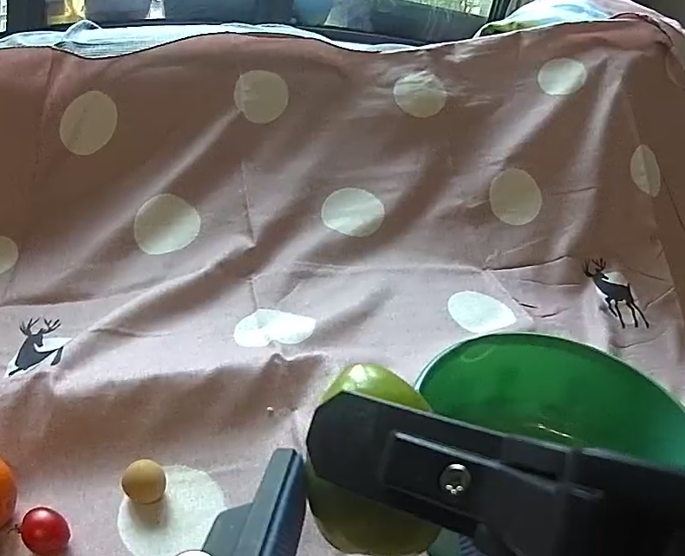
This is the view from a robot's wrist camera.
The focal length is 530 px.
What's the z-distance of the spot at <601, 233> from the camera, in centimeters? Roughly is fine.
approximately 59cm

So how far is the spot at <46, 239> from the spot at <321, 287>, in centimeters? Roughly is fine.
approximately 29cm

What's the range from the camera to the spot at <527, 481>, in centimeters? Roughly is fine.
approximately 6cm

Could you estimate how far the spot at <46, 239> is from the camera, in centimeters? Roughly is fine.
approximately 48cm

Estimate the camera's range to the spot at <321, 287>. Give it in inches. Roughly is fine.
approximately 20in

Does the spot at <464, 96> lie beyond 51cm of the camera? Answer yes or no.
yes

